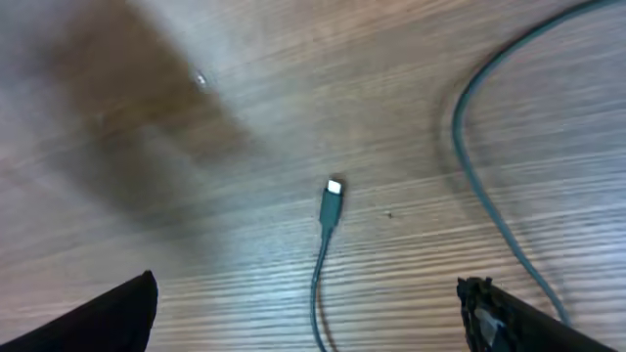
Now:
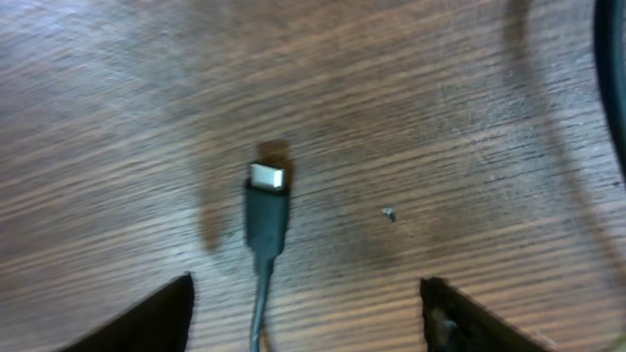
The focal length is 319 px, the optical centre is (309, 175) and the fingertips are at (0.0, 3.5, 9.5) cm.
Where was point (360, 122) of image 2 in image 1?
[374, 168]
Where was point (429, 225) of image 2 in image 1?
[408, 222]
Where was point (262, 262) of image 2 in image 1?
[325, 232]
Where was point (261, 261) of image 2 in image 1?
[324, 232]
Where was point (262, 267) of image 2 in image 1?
[325, 235]
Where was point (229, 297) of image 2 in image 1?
[304, 256]
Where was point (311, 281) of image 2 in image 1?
[348, 250]
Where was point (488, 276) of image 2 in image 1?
[445, 260]
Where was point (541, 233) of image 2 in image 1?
[469, 235]
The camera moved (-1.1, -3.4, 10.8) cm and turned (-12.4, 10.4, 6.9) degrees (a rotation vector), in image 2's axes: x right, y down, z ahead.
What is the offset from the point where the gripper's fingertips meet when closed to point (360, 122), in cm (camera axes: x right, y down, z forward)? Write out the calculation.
In image 1: (374, 168)
Lens distortion: small
With the camera's turn undone = (374, 168) rotated by (12.4, -10.4, -6.9) degrees = (311, 94)
Parallax in x = 311 − 360 = -49 px
Pixels from centre = 311 − 309 = 2 px
Depth = (focal length × move right − pixels from centre × move ahead) ÷ parallax = (319 × (-1.1) − 2 × 10.8) ÷ (-49) = (-350.9 − 21.6) ÷ (-49) = -372.5 ÷ (-49) = 7.6 cm
Right of the camera = (x − centre x) × depth ÷ focal length = (360 − 309) × 7.6 ÷ 319 = 1.2 cm
Down from the camera = (y − centre y) × depth ÷ focal length = (122 − 175) × 7.6 ÷ 319 = -1.3 cm
From the fingertips = (right, down, depth) − fingertips = (1.2, -1.3, 7.6) − (0.0, 3.5, 9.5) = (1.2, -4.8, -1.9) cm
Would closing now pinch that exact spot? no
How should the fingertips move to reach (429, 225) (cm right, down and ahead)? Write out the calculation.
In image 1: (408, 222)
Lens distortion: small
With the camera's turn undone = (408, 222) rotated by (12.4, -10.4, -6.9) degrees = (347, 144)
Parallax in x = 347 − 429 = -82 px
Pixels from centre = 347 − 309 = 38 px
Depth = (focal length × move right − pixels from centre × move ahead) ÷ parallax = (319 × (-1.1) − 38 × 10.8) ÷ (-82) = (-350.9 − 410.4) ÷ (-82) = -761.3 ÷ (-82) = 9.3 cm
Right of the camera = (x − centre x) × depth ÷ focal length = (429 − 309) × 9.3 ÷ 319 = 3.5 cm
Down from the camera = (y − centre y) × depth ÷ focal length = (225 − 175) × 9.3 ÷ 319 = 1.5 cm
From the fingertips = (right, down, depth) − fingertips = (3.5, 1.5, 9.3) − (0.0, 3.5, 9.5) = (3.5, -2.0, -0.2) cm
Would closing now pinch that exact spot? no
